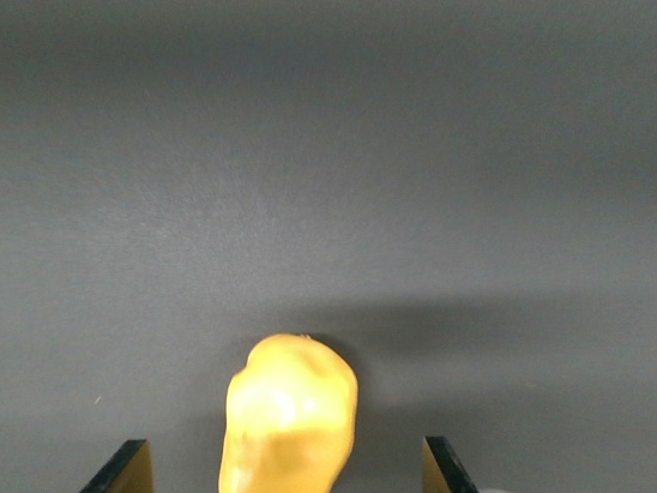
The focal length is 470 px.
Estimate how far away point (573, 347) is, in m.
0.249
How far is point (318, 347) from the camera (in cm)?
21.5
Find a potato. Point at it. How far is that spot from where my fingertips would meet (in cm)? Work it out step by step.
Where the fingertips would meet: at (288, 468), depth ≈ 16.4 cm
Potato: at (287, 431), depth ≈ 19.9 cm
Forward = object depth − fingertip depth = 19.9 − 16.4 = 3.5 cm
Right of the fingertips ≈ -0.3 cm
Down from the fingertips ≈ -0.3 cm
Total distance = √(forward² + right² + down²) = √(3.5² + (-0.3)² + (-0.3)²) = 3.5 cm
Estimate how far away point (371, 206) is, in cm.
24.3
